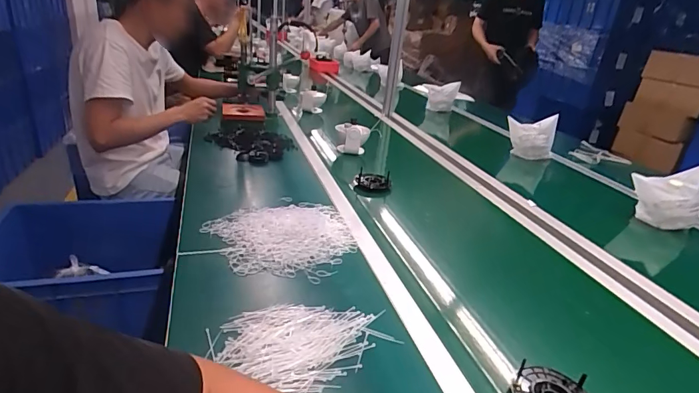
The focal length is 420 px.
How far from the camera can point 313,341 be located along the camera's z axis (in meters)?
0.596

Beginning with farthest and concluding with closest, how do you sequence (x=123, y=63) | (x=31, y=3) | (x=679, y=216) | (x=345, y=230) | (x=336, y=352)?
(x=31, y=3) → (x=123, y=63) → (x=679, y=216) → (x=345, y=230) → (x=336, y=352)

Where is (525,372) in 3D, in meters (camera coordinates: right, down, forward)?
(0.240, 0.240, 0.575)

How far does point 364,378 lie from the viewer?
560 millimetres

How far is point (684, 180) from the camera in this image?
1075 mm

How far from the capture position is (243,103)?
1592 millimetres

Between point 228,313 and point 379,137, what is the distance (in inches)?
43.65

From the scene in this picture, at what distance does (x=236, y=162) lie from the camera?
4.004 feet

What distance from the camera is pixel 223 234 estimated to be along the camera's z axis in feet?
2.774

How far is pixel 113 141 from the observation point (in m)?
1.220

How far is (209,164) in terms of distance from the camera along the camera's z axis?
1.249 m

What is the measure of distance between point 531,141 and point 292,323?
1.248m

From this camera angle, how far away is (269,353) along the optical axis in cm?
57.2

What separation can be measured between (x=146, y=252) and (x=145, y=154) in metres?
0.326

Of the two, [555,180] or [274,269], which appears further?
[555,180]

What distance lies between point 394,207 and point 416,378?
0.576m

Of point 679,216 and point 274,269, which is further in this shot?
point 679,216

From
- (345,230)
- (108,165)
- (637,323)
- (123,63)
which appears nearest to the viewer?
(637,323)

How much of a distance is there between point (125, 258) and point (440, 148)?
43.17 inches

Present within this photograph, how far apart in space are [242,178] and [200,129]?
31.3 cm

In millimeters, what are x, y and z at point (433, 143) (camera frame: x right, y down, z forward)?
(305, -194, 1522)

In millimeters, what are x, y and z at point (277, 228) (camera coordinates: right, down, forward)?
(-146, 64, 852)

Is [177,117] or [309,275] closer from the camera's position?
[309,275]
